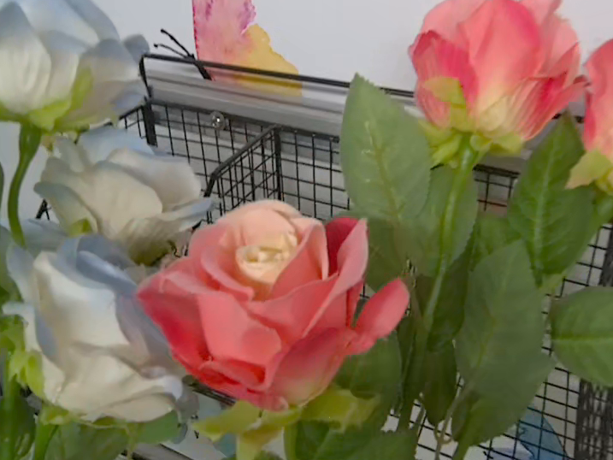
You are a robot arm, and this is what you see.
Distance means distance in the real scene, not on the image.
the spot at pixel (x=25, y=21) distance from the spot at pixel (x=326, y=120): 20.0 centimeters
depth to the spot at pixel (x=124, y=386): 19.4 centimeters
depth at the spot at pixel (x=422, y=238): 25.2 centimeters
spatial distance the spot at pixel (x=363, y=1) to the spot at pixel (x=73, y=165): 20.4 centimeters
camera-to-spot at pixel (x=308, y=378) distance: 17.4 centimeters
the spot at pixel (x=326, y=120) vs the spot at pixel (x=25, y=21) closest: the spot at pixel (x=25, y=21)
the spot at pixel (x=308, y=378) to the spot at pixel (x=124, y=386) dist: 6.2 centimeters
